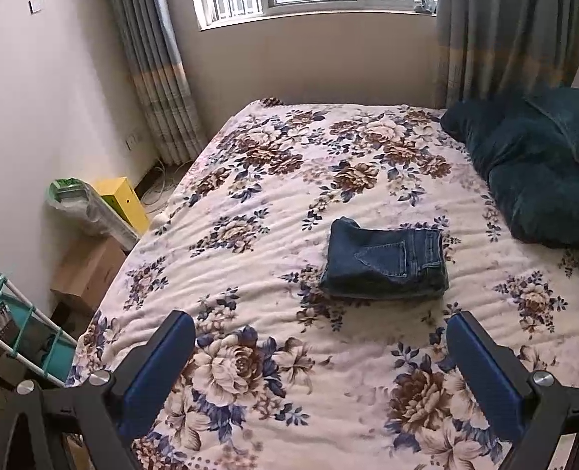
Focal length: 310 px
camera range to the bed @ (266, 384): 633 mm
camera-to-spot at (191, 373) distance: 671 mm
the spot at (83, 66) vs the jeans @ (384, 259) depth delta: 622 mm
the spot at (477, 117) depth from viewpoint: 1013 mm
